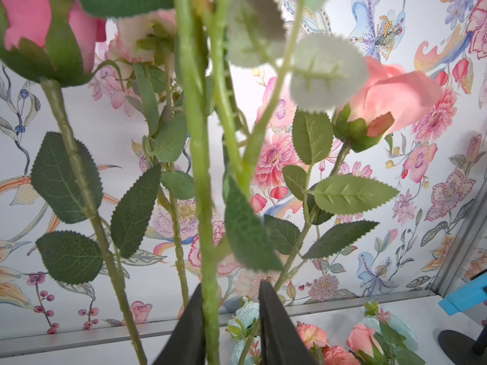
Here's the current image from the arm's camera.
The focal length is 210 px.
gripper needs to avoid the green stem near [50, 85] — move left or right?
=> Right
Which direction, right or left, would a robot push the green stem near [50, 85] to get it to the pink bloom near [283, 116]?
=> Right
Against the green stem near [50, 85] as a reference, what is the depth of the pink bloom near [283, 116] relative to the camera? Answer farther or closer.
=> Farther
